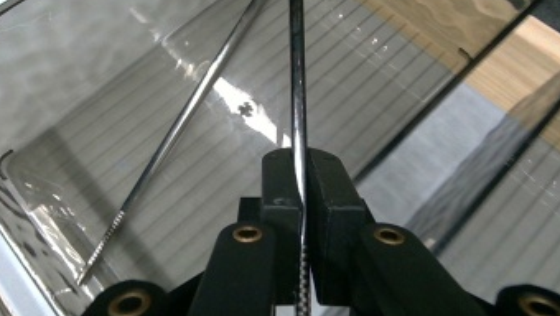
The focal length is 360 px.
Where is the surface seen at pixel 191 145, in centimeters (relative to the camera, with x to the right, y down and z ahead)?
(-5.1, -0.7, 20.3)

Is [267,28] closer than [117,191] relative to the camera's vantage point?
No

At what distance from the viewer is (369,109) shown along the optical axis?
0.700ft

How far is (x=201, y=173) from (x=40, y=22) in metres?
0.106

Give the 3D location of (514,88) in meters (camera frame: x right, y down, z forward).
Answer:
(0.139, -0.042, 0.218)

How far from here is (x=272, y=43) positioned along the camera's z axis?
0.224m

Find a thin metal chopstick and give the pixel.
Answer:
(297, 76)

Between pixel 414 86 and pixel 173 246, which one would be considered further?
pixel 414 86

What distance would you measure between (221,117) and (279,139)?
3.6cm

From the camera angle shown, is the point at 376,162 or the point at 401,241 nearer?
the point at 401,241

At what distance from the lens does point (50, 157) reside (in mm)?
199

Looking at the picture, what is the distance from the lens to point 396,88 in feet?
0.714

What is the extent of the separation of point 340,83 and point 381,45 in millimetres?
38

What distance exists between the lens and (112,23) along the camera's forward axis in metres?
0.186

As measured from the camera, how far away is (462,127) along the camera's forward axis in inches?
8.30

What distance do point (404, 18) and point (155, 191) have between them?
0.188 metres

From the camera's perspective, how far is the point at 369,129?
0.210 metres

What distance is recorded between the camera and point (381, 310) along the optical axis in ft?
0.189
